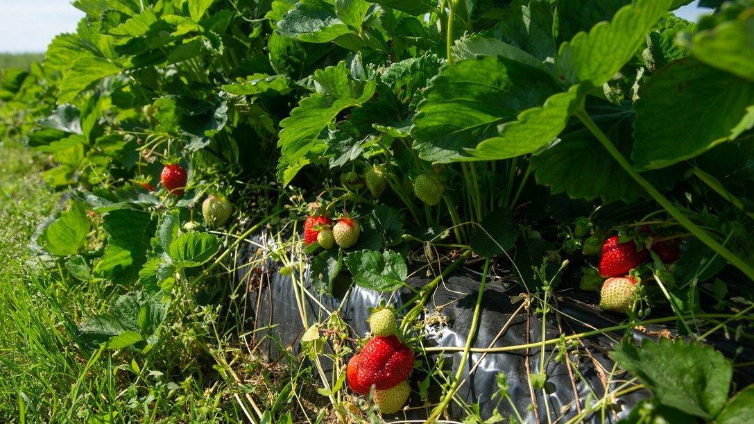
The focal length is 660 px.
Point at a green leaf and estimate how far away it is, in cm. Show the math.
Position in the image: (479, 107)
Edges: (413, 133), (552, 80)
Size in the image = √((552 − 413)² + (133 − 80)²) = 149 px
Actual size ≈ 8.5 cm
Depth = focal length × actual size ÷ size in the image = 660 × 8.5 ÷ 149 = 37.7 cm
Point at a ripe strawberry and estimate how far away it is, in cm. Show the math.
Position in the image: (384, 363)
Edges: (350, 385), (406, 346)
Size in the image = √((406 − 350)² + (385 − 346)²) = 68 px
Actual size ≈ 4.4 cm
Depth = focal length × actual size ÷ size in the image = 660 × 4.4 ÷ 68 = 42.7 cm
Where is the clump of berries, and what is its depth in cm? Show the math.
Position in the image: (383, 363)
Edges: (381, 301), (383, 413)
Size in the image = √((383 − 381)² + (413 − 301)²) = 112 px
Actual size ≈ 7.3 cm
Depth = focal length × actual size ÷ size in the image = 660 × 7.3 ÷ 112 = 43.0 cm
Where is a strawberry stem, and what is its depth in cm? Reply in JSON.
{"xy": [462, 363], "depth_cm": 41.3}
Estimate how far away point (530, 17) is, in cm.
39.5
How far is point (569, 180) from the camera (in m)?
0.378
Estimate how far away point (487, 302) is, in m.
0.458
